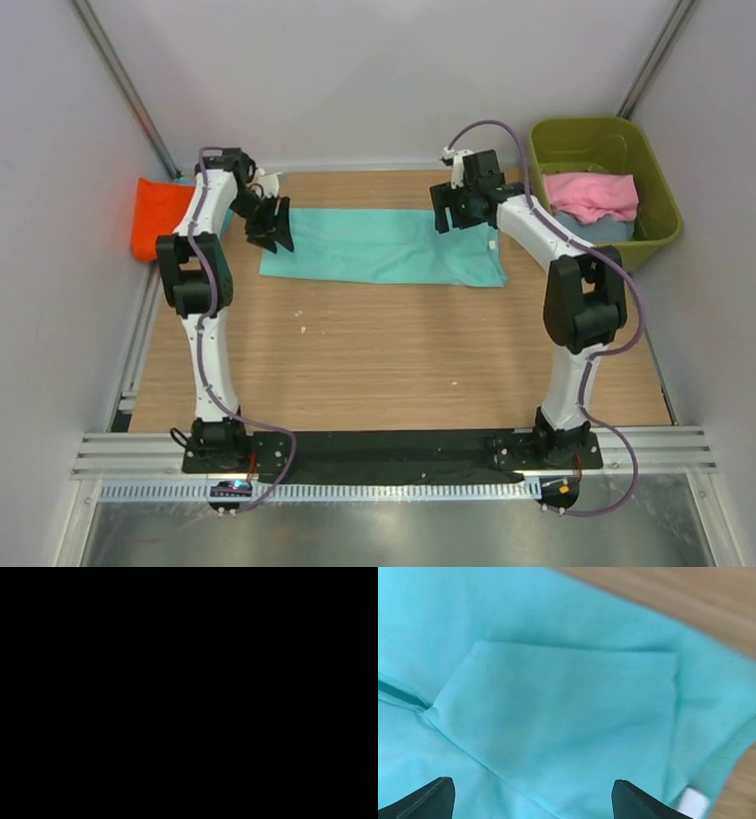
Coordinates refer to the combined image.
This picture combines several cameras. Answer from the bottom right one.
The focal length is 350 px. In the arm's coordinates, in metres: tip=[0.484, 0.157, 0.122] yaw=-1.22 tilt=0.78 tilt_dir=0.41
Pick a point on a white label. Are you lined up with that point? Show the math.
White label: at (692, 799)
Going straight down, the gripper lands at: (541, 756)
Error right in the picture ≈ 0.105 m
Error up in the picture ≈ -0.028 m
Picture right, in the arm's axes = (cos(yaw), sin(yaw)) = (cos(-1.22), sin(-1.22)) = (0.344, -0.939)
Picture up, in the arm's axes = (-sin(yaw), cos(yaw)) = (0.939, 0.344)
Move = error right × picture right + error up × picture up = 0.105 × (0.344, -0.939) + (-0.028) × (0.939, 0.344) = (0.010, -0.108) m
New position = tip + move = (0.484, 0.157) + (0.010, -0.108) = (0.494, 0.049) m
Length of the move = √(0.010² + (-0.108)²) = 0.108 m
Lined up (within 0.02 m)? 0.108 ≥ 0.02, so no
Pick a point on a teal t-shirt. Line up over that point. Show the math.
Teal t-shirt: at (519, 710)
Going straight down, the gripper lands at: (541, 756)
Error right in the picture ≈ -0.017 m
Error up in the picture ≈ 0.033 m
Picture right, in the arm's axes = (cos(yaw), sin(yaw)) = (cos(-1.22), sin(-1.22)) = (0.344, -0.939)
Picture up, in the arm's axes = (-sin(yaw), cos(yaw)) = (0.939, 0.344)
Move = error right × picture right + error up × picture up = -0.017 × (0.344, -0.939) + 0.033 × (0.939, 0.344) = (0.025, 0.027) m
New position = tip + move = (0.484, 0.157) + (0.025, 0.027) = (0.509, 0.184) m
Length of the move = √(0.025² + 0.027²) = 0.037 m
Lined up before moving (within 0.02 m)? 0.037 ≥ 0.02, so no
